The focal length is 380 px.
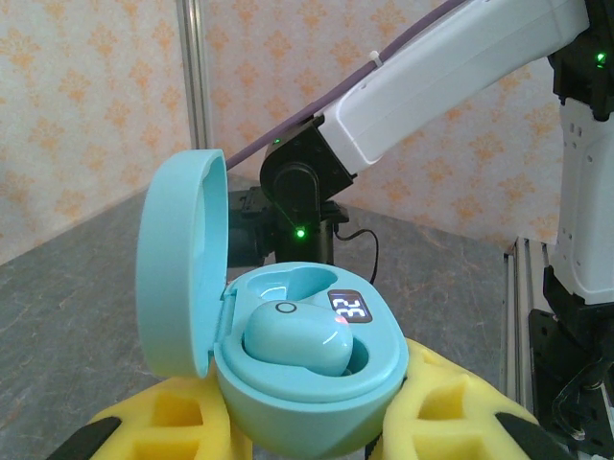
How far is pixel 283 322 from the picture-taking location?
0.073 m

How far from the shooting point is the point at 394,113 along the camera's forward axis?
0.888 feet

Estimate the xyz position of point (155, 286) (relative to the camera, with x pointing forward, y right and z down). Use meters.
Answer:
(0.062, -0.024, 0.009)

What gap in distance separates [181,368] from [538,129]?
716mm

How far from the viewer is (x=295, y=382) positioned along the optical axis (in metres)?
0.065

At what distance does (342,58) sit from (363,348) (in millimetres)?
716

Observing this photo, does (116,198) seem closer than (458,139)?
No

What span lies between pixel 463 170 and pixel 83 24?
69.9cm

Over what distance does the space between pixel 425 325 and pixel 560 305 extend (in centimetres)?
16.5

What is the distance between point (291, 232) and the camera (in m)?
0.323

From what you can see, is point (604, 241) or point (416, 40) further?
point (604, 241)

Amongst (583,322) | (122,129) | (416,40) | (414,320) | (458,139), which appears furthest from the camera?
(122,129)

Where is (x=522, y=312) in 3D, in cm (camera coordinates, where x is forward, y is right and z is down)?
(54.2, 31.8, 11.9)

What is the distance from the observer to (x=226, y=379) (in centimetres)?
6.8

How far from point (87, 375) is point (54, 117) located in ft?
1.382

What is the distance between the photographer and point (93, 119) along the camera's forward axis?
665mm

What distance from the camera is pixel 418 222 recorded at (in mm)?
790

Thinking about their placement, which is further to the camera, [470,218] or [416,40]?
[470,218]

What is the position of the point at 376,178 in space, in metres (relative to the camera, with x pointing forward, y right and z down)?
(0.785, 0.154, -0.109)

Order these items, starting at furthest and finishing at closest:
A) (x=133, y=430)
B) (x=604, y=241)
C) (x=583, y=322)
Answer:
(x=583, y=322)
(x=604, y=241)
(x=133, y=430)

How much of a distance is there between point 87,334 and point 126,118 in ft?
1.449

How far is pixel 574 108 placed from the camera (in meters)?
0.296

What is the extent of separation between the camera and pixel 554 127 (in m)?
0.609
